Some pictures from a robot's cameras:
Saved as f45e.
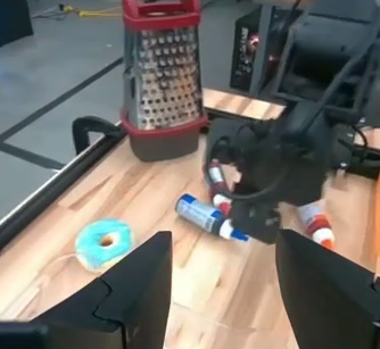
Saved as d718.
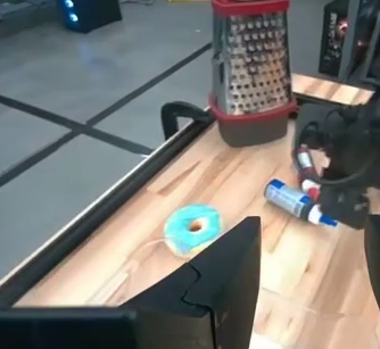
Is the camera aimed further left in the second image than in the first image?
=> yes
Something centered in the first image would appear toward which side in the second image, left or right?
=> right
